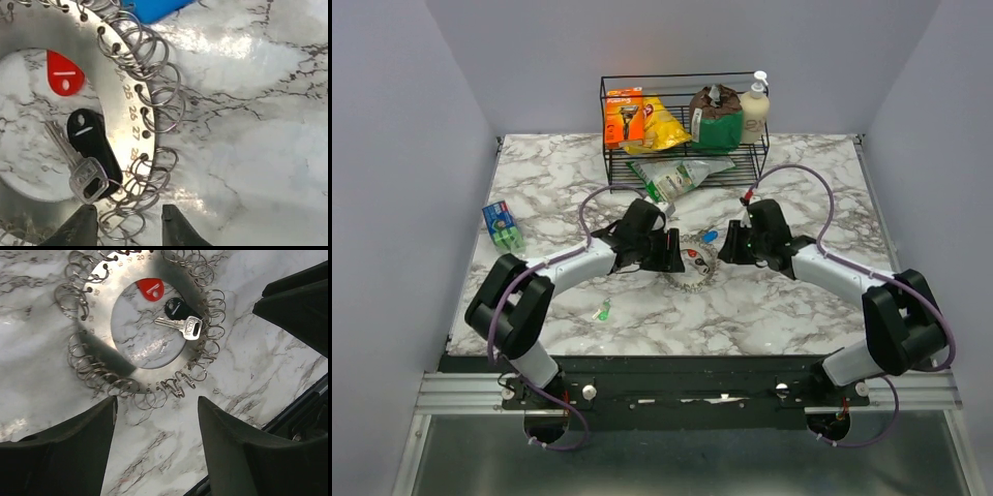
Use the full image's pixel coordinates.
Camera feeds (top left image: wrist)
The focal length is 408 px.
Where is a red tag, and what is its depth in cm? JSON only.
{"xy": [64, 72], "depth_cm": 21.5}
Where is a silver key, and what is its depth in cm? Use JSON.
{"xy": [82, 176], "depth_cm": 21.9}
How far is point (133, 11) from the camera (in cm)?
19.6
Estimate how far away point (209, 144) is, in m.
0.194
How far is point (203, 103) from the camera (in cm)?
19.2
